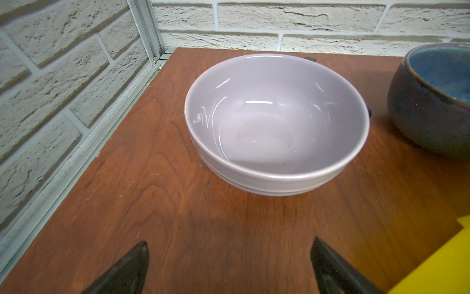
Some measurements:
Which sideways direction, as seen in the image, moves the gripper away from the lilac bowl seen at (276, 115)?
A: right
B: left
B
If the gripper moves 32 centimetres straight forward, do its fingertips overshoot the position level with the lilac bowl seen at (276, 115)?
A: No
B: Yes
B
The lilac bowl seen at (276, 115) is the destination. Which way should the dark-blue bowl seen at (418, 96) be pushed: left or right?
A: right
B: left
B
Hey, if I want the gripper to keep clear of the lilac bowl seen at (276, 115), should it head down or up in the picture?
A: down
B: up
A
